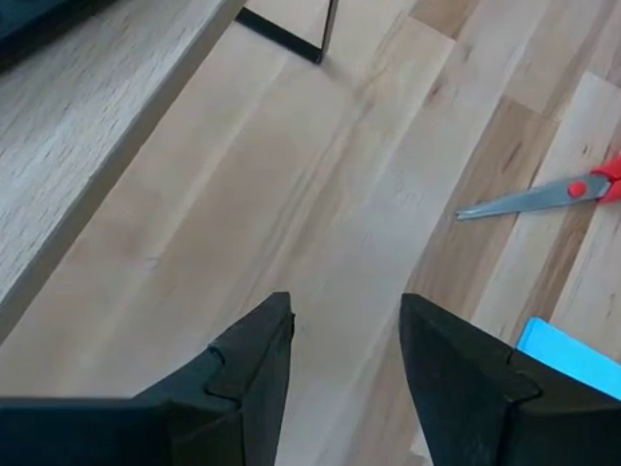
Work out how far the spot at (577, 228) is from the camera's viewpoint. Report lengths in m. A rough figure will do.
approximately 0.28 m
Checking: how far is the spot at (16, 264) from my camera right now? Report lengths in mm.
approximately 108 mm
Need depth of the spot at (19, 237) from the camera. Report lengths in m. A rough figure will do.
approximately 0.11 m
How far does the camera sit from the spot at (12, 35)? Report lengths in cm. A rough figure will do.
approximately 11 cm
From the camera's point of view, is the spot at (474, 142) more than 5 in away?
yes
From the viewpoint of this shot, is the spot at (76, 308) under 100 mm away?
no
